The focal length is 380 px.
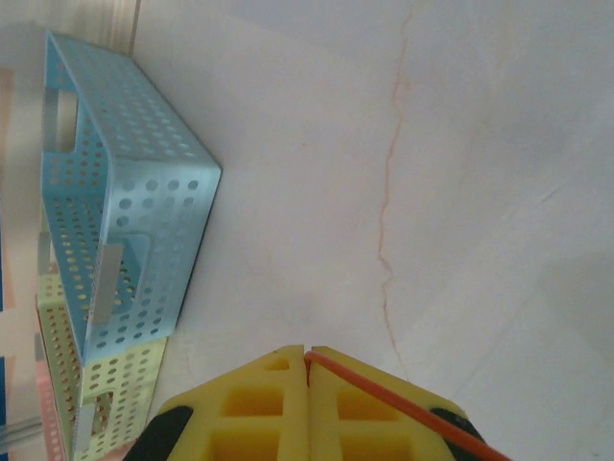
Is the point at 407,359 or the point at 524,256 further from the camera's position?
the point at 407,359

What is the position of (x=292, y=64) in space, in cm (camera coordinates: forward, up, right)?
(22.3, 9.8, -0.8)

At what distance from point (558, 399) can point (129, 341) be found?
0.325 m

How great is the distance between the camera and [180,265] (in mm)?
322

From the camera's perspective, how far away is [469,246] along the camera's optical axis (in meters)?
0.147

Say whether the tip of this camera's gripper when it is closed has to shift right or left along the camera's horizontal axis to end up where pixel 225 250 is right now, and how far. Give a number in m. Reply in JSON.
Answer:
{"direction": "left", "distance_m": 0.063}

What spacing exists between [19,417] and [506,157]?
1069mm

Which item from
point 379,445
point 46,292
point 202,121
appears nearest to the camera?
point 379,445

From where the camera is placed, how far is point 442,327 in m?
0.158

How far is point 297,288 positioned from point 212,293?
0.114 metres

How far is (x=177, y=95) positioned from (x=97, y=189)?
0.815 feet

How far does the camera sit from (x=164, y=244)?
0.296 meters

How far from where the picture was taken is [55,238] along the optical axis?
43.0 centimetres

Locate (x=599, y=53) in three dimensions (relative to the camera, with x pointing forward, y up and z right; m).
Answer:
(0.114, 0.054, 0.089)

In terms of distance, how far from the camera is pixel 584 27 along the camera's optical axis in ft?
0.380

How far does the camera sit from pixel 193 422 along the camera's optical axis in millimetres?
60

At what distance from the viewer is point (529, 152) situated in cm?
12.9

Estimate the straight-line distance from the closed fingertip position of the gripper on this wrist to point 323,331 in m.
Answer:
0.123

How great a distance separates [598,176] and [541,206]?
0.018 m

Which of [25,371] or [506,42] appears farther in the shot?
[25,371]

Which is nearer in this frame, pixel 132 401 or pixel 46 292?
pixel 132 401

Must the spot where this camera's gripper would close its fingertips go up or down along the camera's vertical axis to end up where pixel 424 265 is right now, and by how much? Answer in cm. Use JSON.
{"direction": "up", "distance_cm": 1.8}

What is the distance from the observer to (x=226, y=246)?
294 millimetres

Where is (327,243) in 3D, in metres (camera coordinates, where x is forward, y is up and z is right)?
(0.208, -0.007, 0.012)

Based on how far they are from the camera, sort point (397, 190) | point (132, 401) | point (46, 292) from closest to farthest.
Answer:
point (397, 190)
point (132, 401)
point (46, 292)

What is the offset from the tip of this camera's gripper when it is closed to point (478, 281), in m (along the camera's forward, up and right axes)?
(0.051, 0.014, 0.066)
